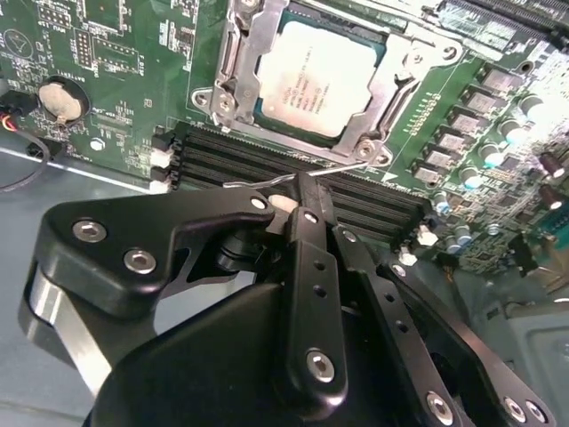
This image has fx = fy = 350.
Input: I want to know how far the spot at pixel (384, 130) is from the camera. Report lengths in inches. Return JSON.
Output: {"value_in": 6.5}
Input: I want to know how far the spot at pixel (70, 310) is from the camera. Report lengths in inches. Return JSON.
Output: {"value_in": 2.6}
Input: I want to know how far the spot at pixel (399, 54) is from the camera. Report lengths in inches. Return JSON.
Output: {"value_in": 5.5}
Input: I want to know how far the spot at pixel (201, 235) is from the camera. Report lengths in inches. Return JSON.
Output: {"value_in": 3.6}
